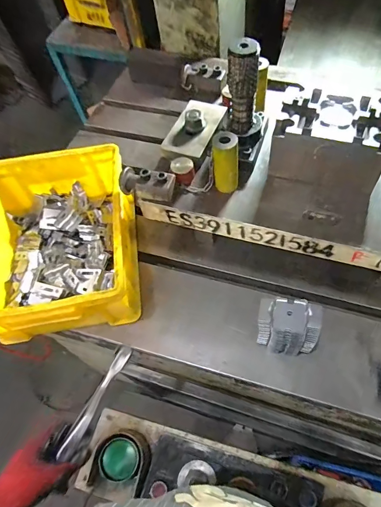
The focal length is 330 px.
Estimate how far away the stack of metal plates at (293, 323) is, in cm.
53.4
